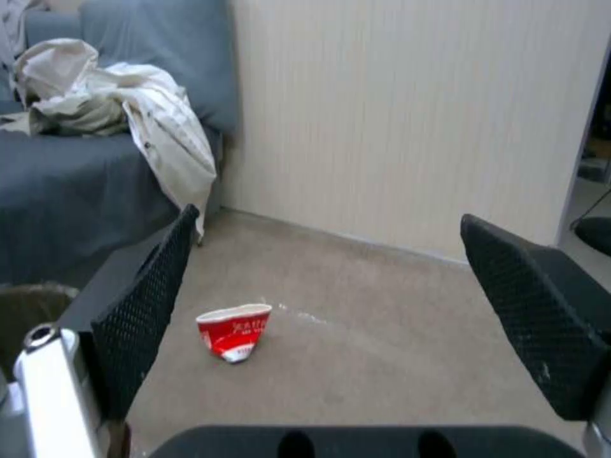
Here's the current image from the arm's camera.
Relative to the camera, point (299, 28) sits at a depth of 103cm.
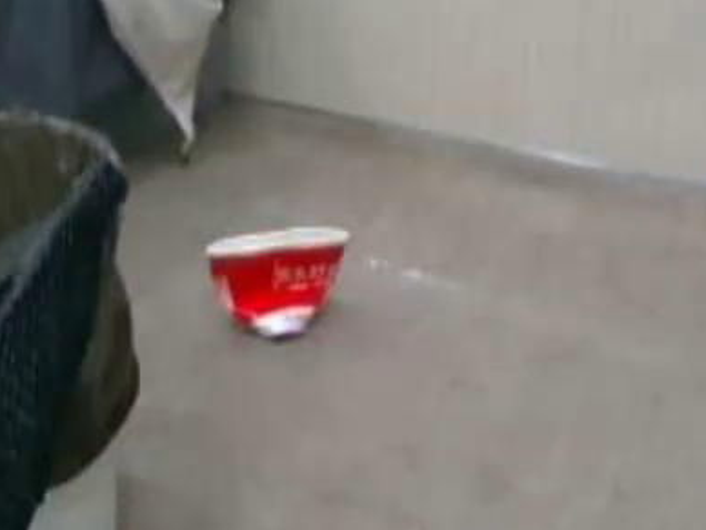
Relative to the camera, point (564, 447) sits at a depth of 85cm.
